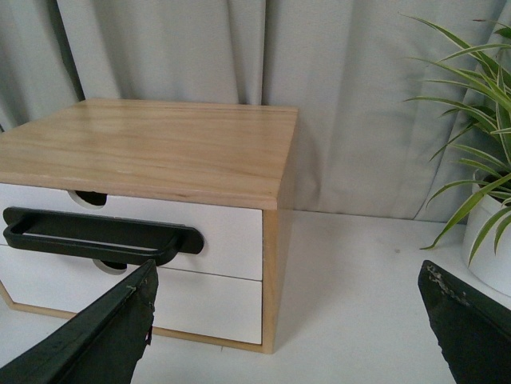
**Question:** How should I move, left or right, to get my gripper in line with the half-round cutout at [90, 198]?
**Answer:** Left.

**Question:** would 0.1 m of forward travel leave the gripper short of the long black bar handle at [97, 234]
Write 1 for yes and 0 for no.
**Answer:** 1

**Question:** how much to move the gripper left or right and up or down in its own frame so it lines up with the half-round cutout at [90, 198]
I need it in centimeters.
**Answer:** 16.6 cm to the left, 8.3 cm down.

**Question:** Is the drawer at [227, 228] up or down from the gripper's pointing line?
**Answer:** Down.

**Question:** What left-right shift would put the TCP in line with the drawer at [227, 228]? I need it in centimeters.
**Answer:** 3.2 cm to the left.

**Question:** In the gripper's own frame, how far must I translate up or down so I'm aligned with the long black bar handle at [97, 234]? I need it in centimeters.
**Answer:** 10.7 cm down.

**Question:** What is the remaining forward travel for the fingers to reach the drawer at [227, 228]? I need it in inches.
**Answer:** 5.8 in.

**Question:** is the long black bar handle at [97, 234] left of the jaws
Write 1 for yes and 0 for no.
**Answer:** 1

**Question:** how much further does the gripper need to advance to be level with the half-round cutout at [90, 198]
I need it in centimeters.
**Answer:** 18.4 cm.

